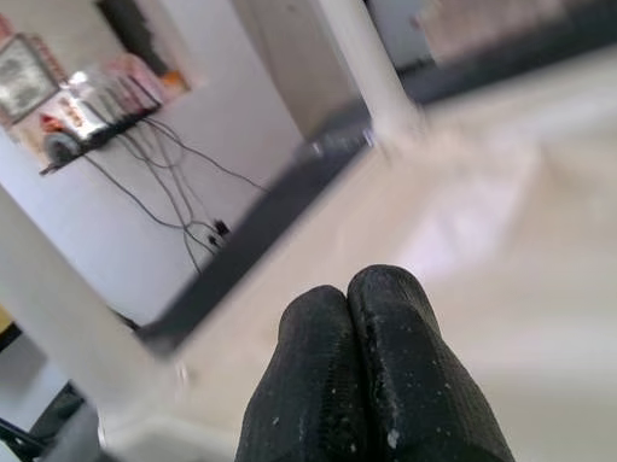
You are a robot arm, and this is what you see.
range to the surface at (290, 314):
82 millimetres
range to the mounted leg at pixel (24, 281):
223 millimetres
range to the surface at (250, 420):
64 millimetres
